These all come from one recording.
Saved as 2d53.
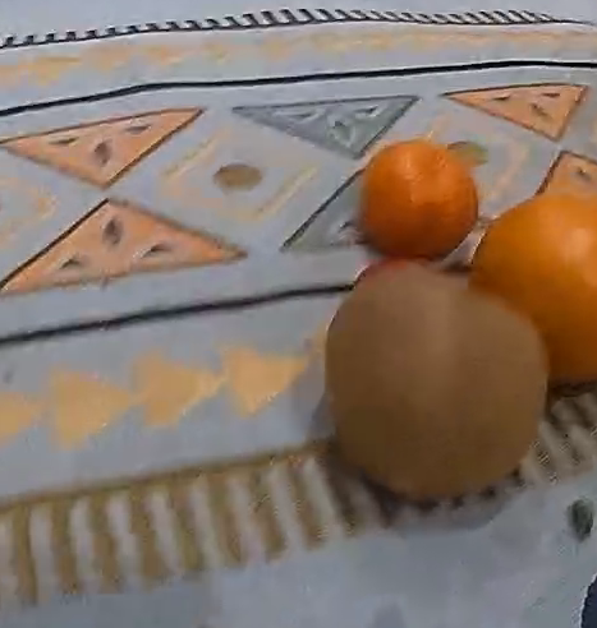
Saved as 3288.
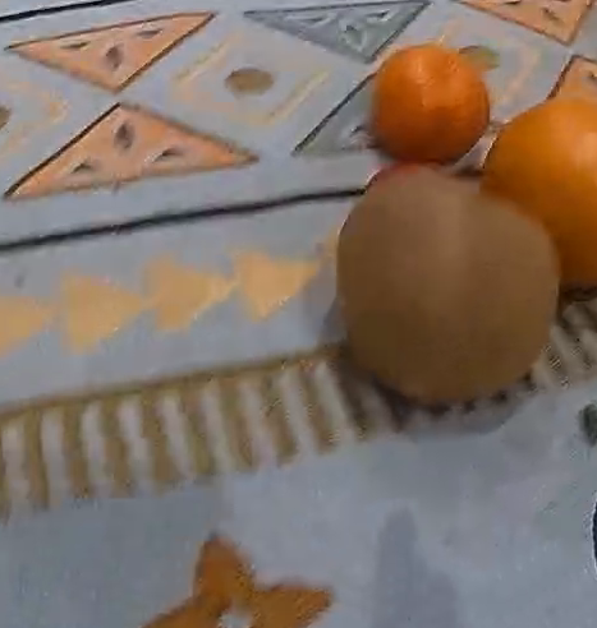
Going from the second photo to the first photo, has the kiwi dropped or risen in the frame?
Dropped.
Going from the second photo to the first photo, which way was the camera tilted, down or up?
Up.
